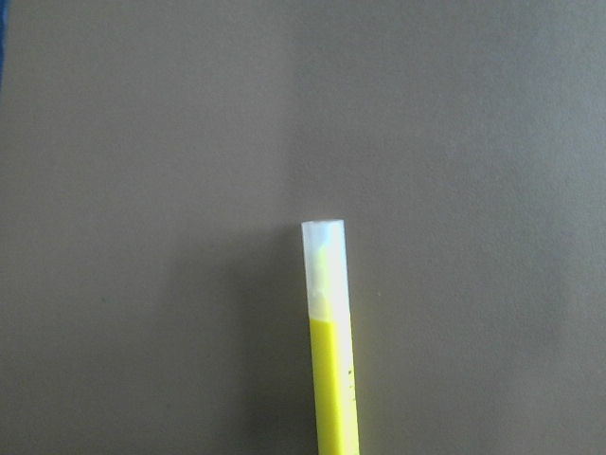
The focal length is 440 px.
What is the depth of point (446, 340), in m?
0.172
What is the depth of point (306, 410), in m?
0.173
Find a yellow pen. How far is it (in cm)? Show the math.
Position in the image: (323, 236)
Edges: (310, 339), (350, 336)
Span in the image = √((350 - 310)² + (339 - 336)²) = 40 px
Actual span ≈ 1.5 cm
Distance = focal length · actual span / span in the image = 440 · 1.5 / 40 = 16.5 cm
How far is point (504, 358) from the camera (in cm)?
17.4
